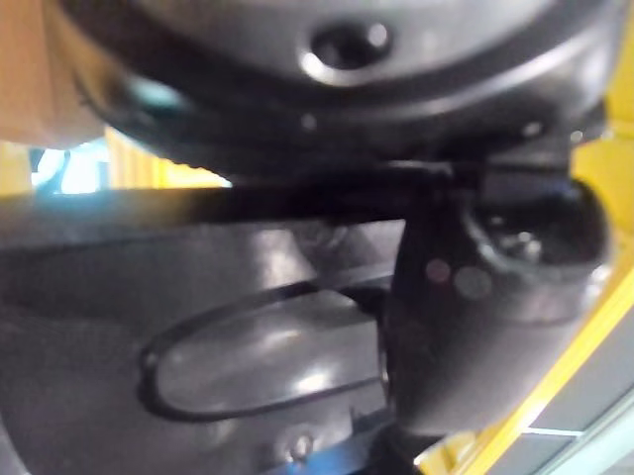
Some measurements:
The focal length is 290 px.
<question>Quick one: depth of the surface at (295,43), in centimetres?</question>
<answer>4.3</answer>
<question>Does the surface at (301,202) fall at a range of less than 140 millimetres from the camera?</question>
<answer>yes</answer>
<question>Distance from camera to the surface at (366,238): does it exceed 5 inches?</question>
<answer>no</answer>
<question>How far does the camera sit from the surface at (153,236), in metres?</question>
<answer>0.064</answer>
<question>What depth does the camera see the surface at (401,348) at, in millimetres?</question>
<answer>66</answer>
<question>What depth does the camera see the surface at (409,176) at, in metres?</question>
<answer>0.070</answer>
